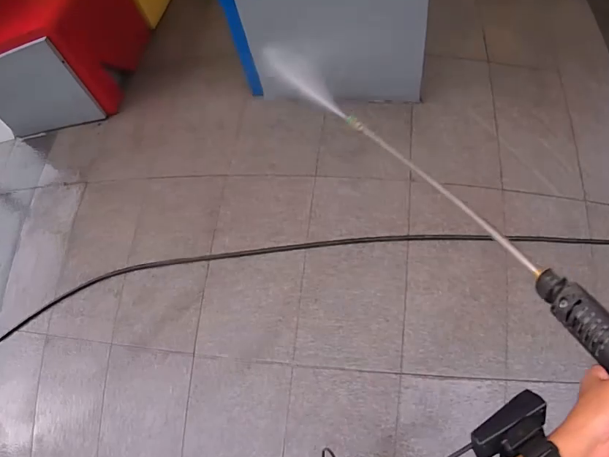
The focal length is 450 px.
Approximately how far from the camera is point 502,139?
4.810ft

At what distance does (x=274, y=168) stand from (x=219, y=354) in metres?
0.62

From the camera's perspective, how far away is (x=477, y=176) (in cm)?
141.4

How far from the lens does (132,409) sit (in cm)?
125.6

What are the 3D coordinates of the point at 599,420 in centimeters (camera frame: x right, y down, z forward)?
(22.9, 13.9, 27.0)

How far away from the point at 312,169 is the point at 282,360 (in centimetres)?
62.3

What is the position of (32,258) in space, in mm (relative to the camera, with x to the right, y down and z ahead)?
(-1117, 74, 1609)

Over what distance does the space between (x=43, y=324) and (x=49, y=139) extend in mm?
901

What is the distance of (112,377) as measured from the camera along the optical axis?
1312mm

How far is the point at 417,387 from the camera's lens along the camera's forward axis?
3.756 ft

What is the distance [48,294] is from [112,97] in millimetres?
848

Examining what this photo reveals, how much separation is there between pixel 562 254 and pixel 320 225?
30.60 inches

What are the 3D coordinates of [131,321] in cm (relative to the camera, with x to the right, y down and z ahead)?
(-57.2, 28.6, 137.7)

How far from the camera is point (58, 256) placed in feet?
5.08

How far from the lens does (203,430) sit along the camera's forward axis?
1.19 m

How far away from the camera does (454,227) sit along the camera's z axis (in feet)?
4.36

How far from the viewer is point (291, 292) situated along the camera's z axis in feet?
4.37
